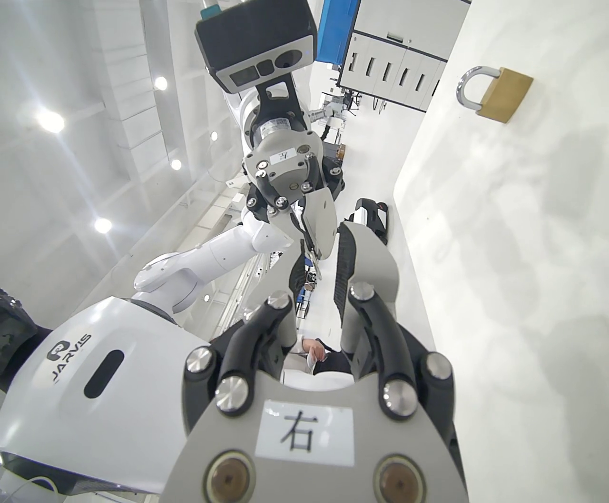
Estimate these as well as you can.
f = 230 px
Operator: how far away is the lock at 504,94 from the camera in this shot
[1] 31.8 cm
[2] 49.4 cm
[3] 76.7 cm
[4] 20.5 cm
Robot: 4
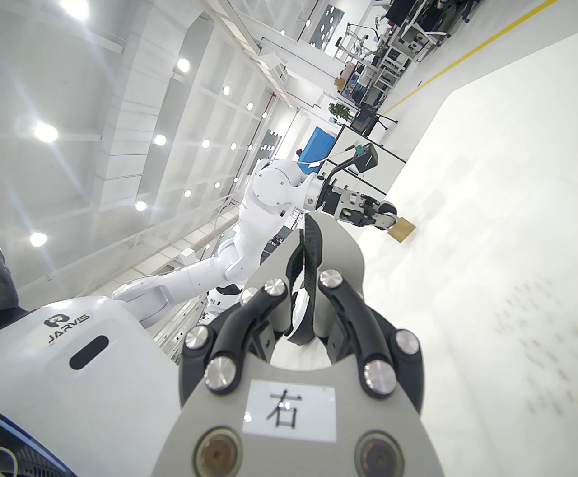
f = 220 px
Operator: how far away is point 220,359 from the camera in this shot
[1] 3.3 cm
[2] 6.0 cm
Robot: 2
